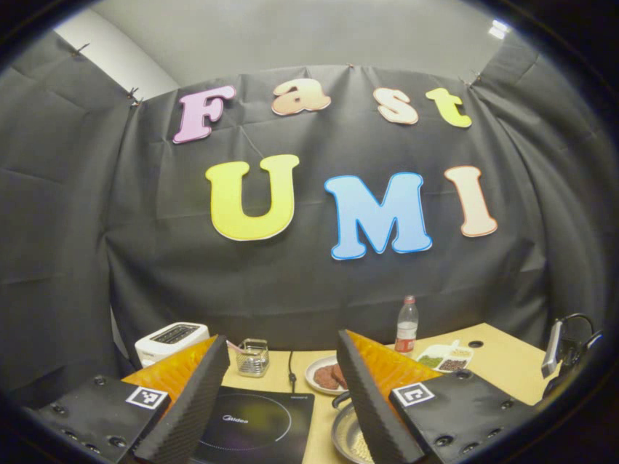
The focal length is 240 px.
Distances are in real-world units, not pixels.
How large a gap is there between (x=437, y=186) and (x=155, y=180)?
1.155 meters

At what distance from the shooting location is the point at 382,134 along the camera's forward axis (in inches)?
32.49

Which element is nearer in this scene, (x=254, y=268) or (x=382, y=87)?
(x=254, y=268)

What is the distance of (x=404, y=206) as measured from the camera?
30.50 inches

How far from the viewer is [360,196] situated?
2.579ft

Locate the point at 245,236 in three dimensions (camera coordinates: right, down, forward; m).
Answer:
(-0.220, 0.018, 0.777)

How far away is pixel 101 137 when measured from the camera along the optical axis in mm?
712

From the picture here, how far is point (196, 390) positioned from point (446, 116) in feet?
4.187

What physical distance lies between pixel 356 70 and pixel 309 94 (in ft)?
1.117

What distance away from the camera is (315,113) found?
84.4 cm

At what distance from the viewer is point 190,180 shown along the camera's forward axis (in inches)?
31.88

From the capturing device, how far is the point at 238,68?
1823 millimetres

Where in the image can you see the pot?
(348,435)

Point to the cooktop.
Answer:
[248,435]

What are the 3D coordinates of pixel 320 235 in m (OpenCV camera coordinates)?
(0.037, 0.012, 0.777)

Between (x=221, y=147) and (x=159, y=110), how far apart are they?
1.763 feet

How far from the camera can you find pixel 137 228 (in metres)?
0.782
